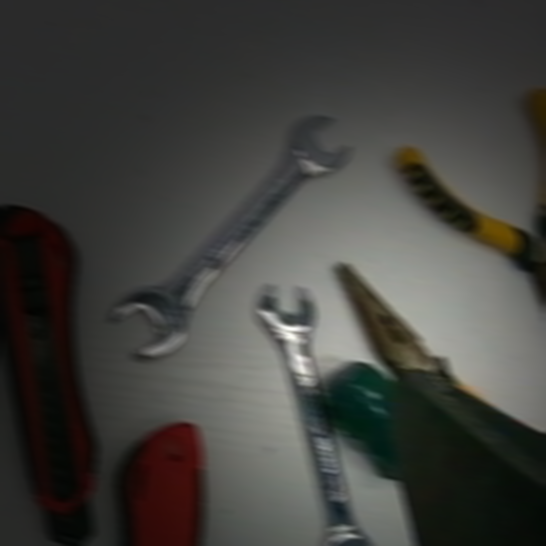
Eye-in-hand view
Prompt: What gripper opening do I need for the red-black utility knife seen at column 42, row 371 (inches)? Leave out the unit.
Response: 1.2

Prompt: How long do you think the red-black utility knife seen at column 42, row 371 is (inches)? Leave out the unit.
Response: 6.0

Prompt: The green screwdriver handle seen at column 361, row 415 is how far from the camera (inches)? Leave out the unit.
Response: 15.0

